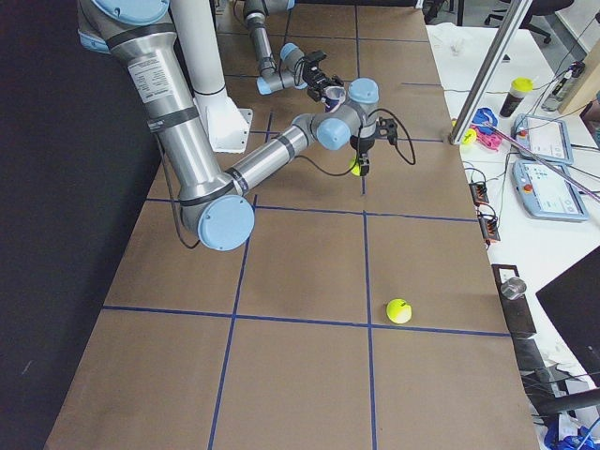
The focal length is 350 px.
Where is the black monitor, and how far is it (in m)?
(571, 302), 0.889 m
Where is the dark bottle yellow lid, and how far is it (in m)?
(519, 86), 1.559 m
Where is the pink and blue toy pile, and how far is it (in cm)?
(485, 120), 167.1 cm
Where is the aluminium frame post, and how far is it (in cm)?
(460, 127), 136.3 cm
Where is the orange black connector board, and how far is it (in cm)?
(487, 218), 129.7 cm
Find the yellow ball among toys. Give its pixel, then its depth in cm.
(471, 136), 154.5 cm
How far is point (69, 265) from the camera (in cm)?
101.3
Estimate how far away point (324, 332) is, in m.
0.996
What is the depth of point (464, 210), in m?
1.251
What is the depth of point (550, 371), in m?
1.021
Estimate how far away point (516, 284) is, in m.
1.095
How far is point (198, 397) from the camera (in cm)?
90.1
